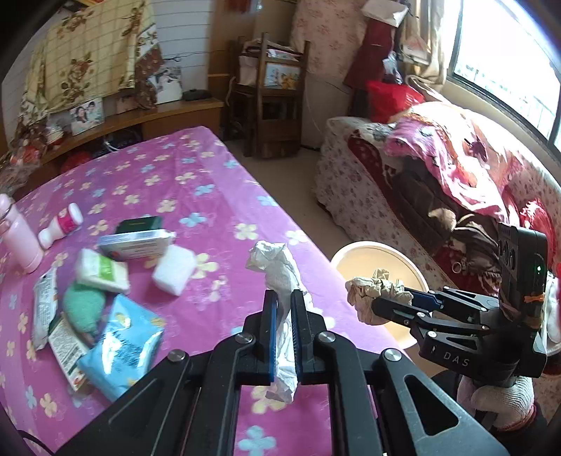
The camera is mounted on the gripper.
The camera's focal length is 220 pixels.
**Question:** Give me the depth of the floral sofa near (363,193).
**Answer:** 31.5 in

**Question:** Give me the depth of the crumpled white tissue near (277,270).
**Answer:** 5.4 in

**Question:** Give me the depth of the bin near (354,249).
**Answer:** 18.6 in

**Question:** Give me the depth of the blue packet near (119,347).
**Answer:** 6.2 in

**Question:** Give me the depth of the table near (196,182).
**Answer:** 16.5 in

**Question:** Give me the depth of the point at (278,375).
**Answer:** 4.3 in

